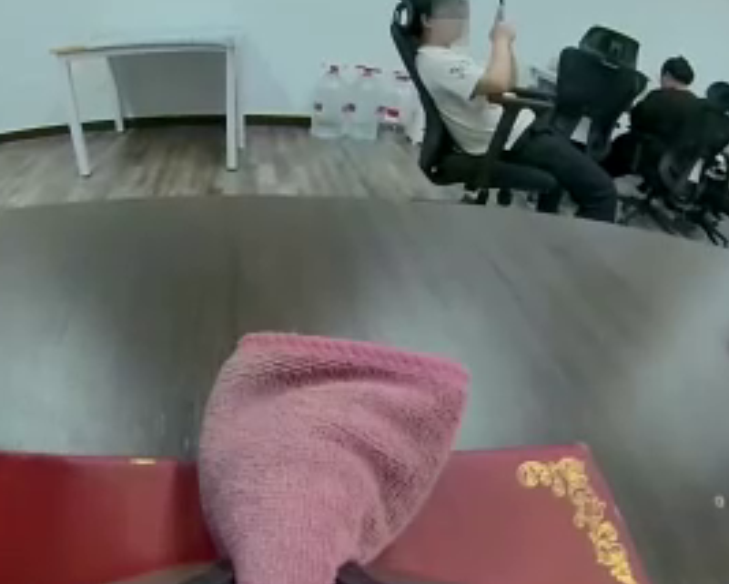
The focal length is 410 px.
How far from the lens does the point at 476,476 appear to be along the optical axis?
133 mm

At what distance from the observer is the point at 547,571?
10.8 cm

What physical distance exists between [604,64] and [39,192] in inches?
124.49

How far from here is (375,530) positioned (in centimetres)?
10.2

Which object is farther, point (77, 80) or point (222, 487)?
point (77, 80)

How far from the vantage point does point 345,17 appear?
2.659m

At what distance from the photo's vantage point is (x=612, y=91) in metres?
2.249

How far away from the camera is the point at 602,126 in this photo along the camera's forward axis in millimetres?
2455

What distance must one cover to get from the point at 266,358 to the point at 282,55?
10.253ft

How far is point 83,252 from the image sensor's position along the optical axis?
0.275 metres

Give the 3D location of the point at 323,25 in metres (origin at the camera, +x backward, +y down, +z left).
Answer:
(-2.660, -1.834, 0.221)

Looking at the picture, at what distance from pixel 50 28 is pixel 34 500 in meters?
3.451

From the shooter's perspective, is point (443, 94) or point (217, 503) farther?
point (443, 94)

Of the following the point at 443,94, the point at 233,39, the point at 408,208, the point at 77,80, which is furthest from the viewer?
the point at 77,80

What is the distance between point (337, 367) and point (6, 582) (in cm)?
11.9

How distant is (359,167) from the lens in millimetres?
2564

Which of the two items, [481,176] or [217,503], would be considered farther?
[481,176]

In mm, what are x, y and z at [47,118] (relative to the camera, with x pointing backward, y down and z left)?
(-2468, -1402, 2261)

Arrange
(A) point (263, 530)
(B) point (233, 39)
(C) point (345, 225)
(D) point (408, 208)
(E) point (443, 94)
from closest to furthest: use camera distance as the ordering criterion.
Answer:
(A) point (263, 530), (C) point (345, 225), (D) point (408, 208), (E) point (443, 94), (B) point (233, 39)

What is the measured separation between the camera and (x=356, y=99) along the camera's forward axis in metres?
2.933

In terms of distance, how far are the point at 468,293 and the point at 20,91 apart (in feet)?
11.640

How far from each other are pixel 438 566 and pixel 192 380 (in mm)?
151

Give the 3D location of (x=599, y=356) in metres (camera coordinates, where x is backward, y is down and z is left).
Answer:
(-0.284, 0.041, -0.171)
